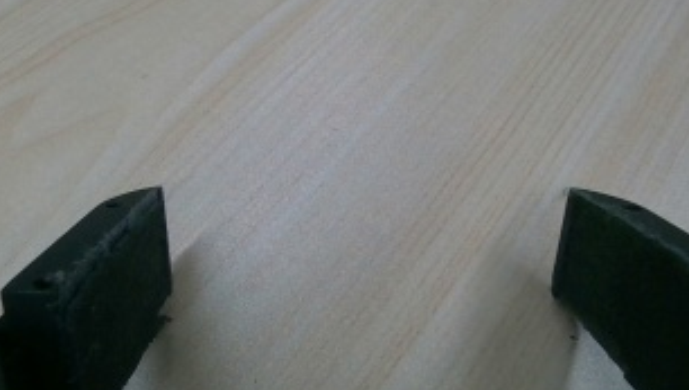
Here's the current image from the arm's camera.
Prompt: How far into the scene is the point at (50, 89), counting from the camera? [millimeters]
Response: 123 millimeters.

Prompt: Camera-to-point at (428, 199) range? [millimeters]
Response: 114 millimeters.

Prompt: the point at (374, 75) further than 50 millimeters from cam
(yes/no)
Response: Yes.

Prompt: Guess how far the point at (401, 215) is from the lens. [millimeters]
Response: 112 millimeters.

Prompt: I'm wondering how far the point at (269, 181) is from the point at (50, 89). [millimeters]
Response: 64 millimeters.

Prompt: Compared with the point at (269, 181), is the point at (298, 39) farther from the camera? (yes/no)
Response: Yes.

Prompt: How far apart are the point at (1, 75) and the point at (428, 199) in real space, point to point? [millimeters]
Response: 116 millimeters.

Prompt: How distant is the point at (374, 75) from the point at (401, 215)? [millimeters]
Response: 41 millimeters.

